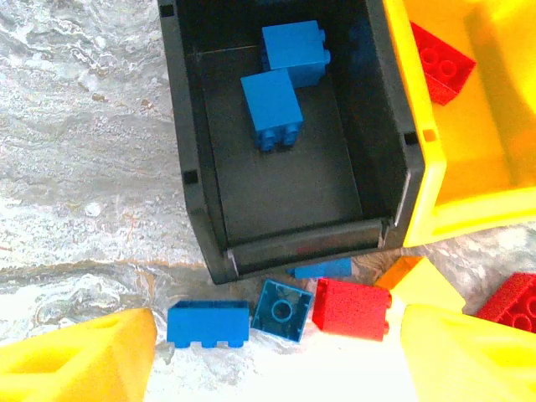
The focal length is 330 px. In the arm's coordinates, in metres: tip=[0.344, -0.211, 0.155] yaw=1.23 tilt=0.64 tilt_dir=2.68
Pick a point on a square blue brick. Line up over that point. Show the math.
Square blue brick: pixel (281, 311)
Going straight down, the gripper lands at: (261, 291)
Offset right in the picture ≈ 0.013 m
Offset up in the picture ≈ -0.013 m
Picture right, in the arm's axes = (cos(yaw), sin(yaw)) = (cos(1.23), sin(1.23)) = (0.334, 0.942)
Picture up, in the arm's axes = (-sin(yaw), cos(yaw)) = (-0.942, 0.334)
Move = offset right × picture right + offset up × picture up = 0.013 × (0.334, 0.942) + (-0.013) × (-0.942, 0.334) = (0.017, 0.008) m
Goal = tip + move = (0.344, -0.211) + (0.017, 0.008) = (0.361, -0.203) m
Distance to move = √(0.017² + 0.008²) = 0.019 m
Lined up to begin with (within 0.02 m)? 0.019 < 0.02, so yes
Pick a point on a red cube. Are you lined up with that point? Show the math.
Red cube: pixel (348, 309)
Going straight down, the gripper lands at: (261, 291)
Offset right in the picture ≈ 0.053 m
Offset up in the picture ≈ -0.011 m
Picture right, in the arm's axes = (cos(yaw), sin(yaw)) = (cos(1.23), sin(1.23)) = (0.334, 0.942)
Picture up, in the arm's axes = (-sin(yaw), cos(yaw)) = (-0.942, 0.334)
Move = offset right × picture right + offset up × picture up = 0.053 × (0.334, 0.942) + (-0.011) × (-0.942, 0.334) = (0.028, 0.046) m
Goal = tip + move = (0.344, -0.211) + (0.028, 0.046) = (0.372, -0.165) m
Distance to move = √(0.028² + 0.046²) = 0.054 m
Lined up (within 0.02 m)? 0.054 ≥ 0.02, so no
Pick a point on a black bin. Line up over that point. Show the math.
Black bin: pixel (336, 196)
Going straight down, the gripper lands at: (261, 291)
Offset right in the picture ≈ 0.054 m
Offset up in the picture ≈ 0.065 m
Picture right, in the arm's axes = (cos(yaw), sin(yaw)) = (cos(1.23), sin(1.23)) = (0.334, 0.942)
Picture up, in the arm's axes = (-sin(yaw), cos(yaw)) = (-0.942, 0.334)
Move = offset right × picture right + offset up × picture up = 0.054 × (0.334, 0.942) + 0.065 × (-0.942, 0.334) = (-0.043, 0.073) m
Goal = tip + move = (0.344, -0.211) + (-0.043, 0.073) = (0.301, -0.138) m
Distance to move = √((-0.043)² + 0.073²) = 0.085 m
Lined up to begin with (within 0.02 m)? 0.085 ≥ 0.02, so no
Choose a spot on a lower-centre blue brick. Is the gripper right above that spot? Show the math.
Lower-centre blue brick: pixel (269, 91)
Going straight down, the gripper lands at: (261, 291)
Offset right in the picture ≈ 0.004 m
Offset up in the picture ≈ 0.126 m
Picture right, in the arm's axes = (cos(yaw), sin(yaw)) = (cos(1.23), sin(1.23)) = (0.334, 0.942)
Picture up, in the arm's axes = (-sin(yaw), cos(yaw)) = (-0.942, 0.334)
Move = offset right × picture right + offset up × picture up = 0.004 × (0.334, 0.942) + 0.126 × (-0.942, 0.334) = (-0.117, 0.046) m
Goal = tip + move = (0.344, -0.211) + (-0.117, 0.046) = (0.227, -0.165) m
Distance to move = √((-0.117)² + 0.046²) = 0.126 m
Lined up (within 0.02 m)? 0.126 ≥ 0.02, so no
